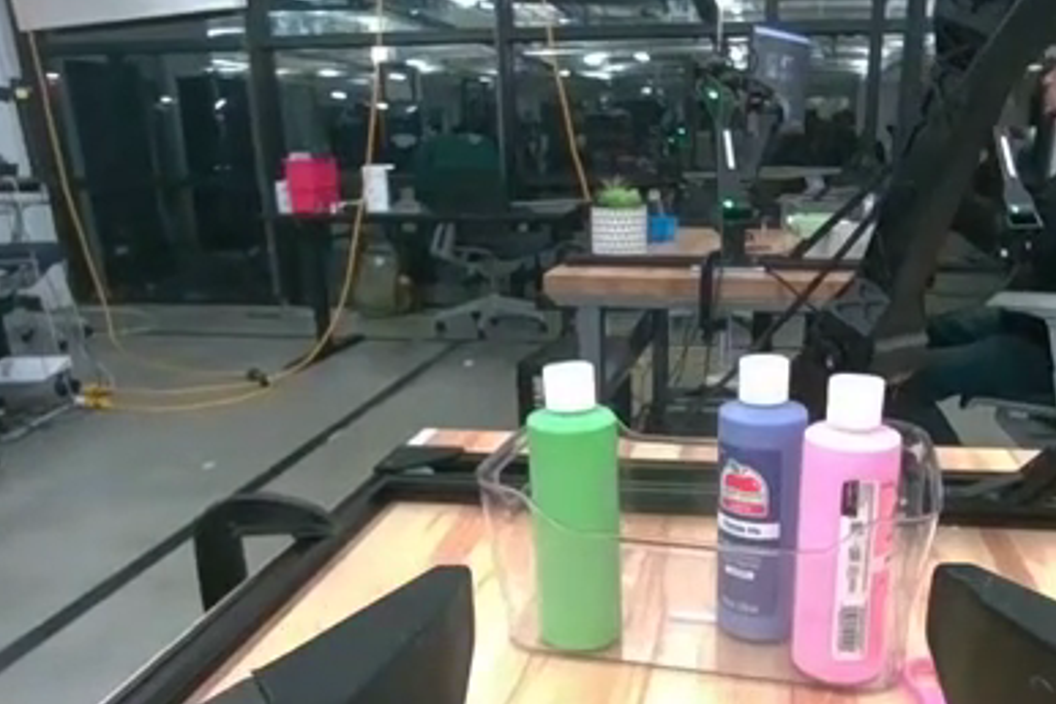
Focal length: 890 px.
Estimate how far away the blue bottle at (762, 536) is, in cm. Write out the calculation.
True span ≈ 15.6 cm
Endpoints: (762, 356), (762, 642)
Apparent span = 642 - 356 = 286 px
Distance from the camera = focal length × true span / apparent span = 890 × 15.6 / 286 = 48.5 cm
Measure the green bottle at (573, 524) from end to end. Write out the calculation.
True span ≈ 16.7 cm
Endpoints: (571, 361), (576, 650)
Apparent span = √((576 - 571)² + (650 - 361)²) = 289 px
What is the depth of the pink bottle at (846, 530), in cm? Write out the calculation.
True span ≈ 16.6 cm
Endpoints: (837, 683), (856, 375)
Apparent span = √((856 - 837)² + (683 - 375)²) = 309 px
Distance from the camera = focal length × true span / apparent span = 890 × 16.6 / 309 = 47.8 cm
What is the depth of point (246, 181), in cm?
468.2
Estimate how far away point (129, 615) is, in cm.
216.8
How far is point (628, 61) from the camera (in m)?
4.360
